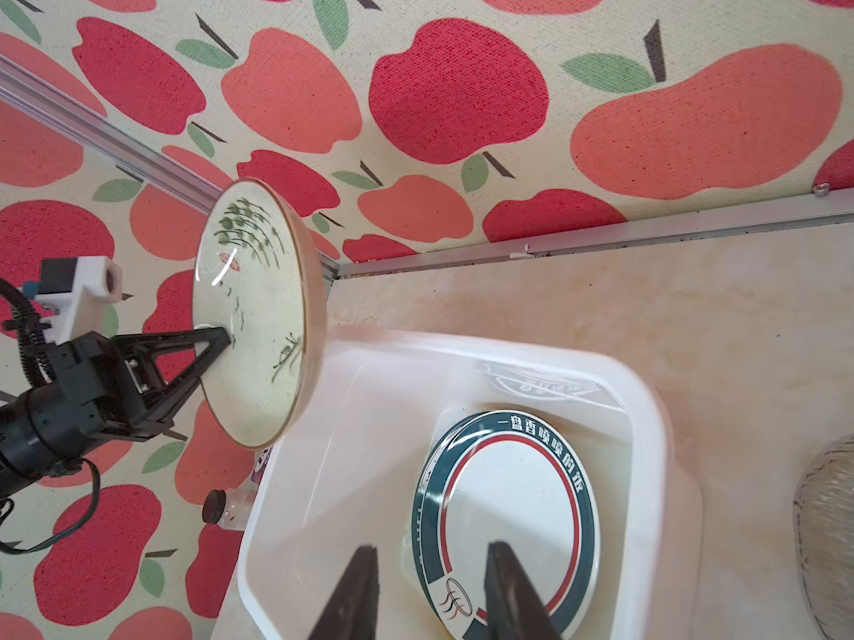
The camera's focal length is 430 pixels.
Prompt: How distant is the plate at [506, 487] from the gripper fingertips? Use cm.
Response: 30.5 cm

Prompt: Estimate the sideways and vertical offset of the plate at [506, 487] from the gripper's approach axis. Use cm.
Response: Right by 7.0 cm and down by 19.9 cm

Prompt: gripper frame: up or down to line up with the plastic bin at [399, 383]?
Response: Down

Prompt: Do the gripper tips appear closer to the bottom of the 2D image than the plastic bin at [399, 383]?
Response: Yes

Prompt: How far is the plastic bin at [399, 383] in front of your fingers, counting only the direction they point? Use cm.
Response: 31.8 cm

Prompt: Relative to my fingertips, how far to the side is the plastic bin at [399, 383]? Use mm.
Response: Left by 29 mm

